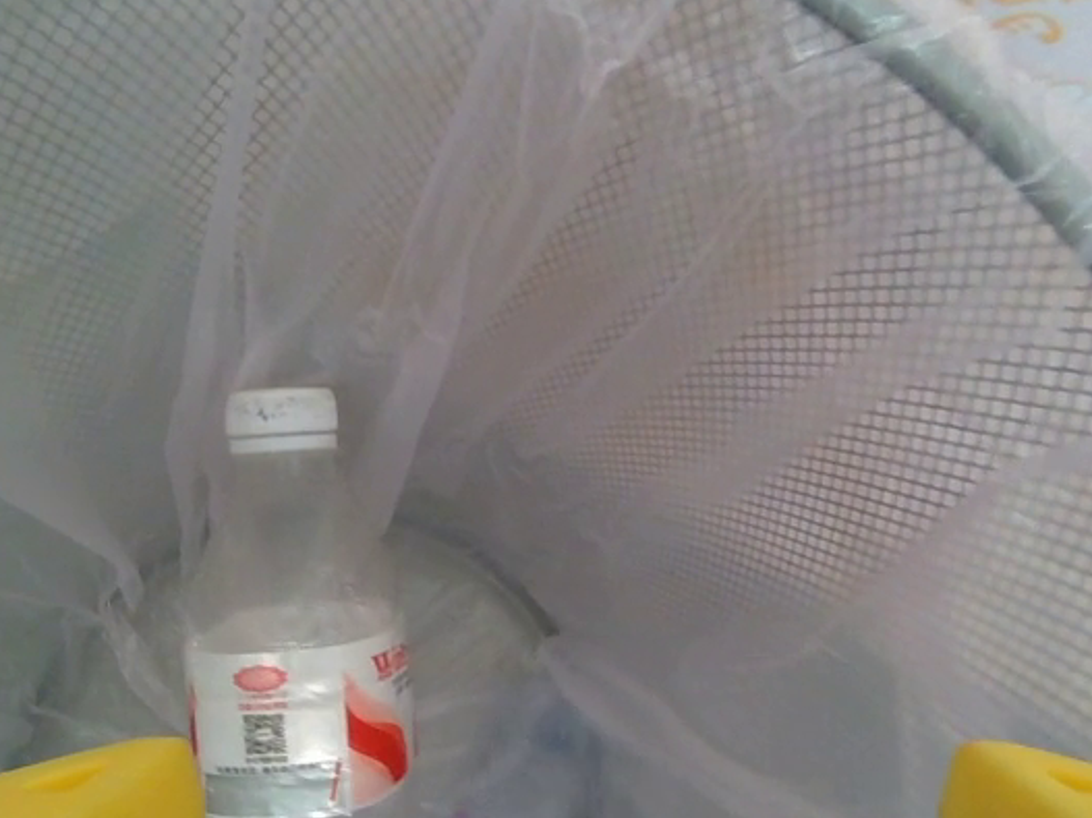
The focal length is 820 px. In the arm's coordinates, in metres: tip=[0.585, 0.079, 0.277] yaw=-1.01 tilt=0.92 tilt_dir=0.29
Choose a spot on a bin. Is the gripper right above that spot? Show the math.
Bin: at (1026, 174)
Going straight down, the gripper lands at: (392, 816)
Error right in the picture ≈ 0.071 m
Error up in the picture ≈ 0.091 m
Picture right, in the arm's axes = (cos(yaw), sin(yaw)) = (cos(-1.01), sin(-1.01)) = (0.532, -0.847)
Picture up, in the arm's axes = (-sin(yaw), cos(yaw)) = (0.847, 0.532)
Move = error right × picture right + error up × picture up = 0.071 × (0.532, -0.847) + 0.091 × (0.847, 0.532) = (0.115, -0.012) m
Target = tip + move = (0.585, 0.079) + (0.115, -0.012) = (0.700, 0.067) m
Length of the move = √(0.115² + (-0.012)²) = 0.116 m
Lined up (within 0.02 m)? 0.116 ≥ 0.02, so no
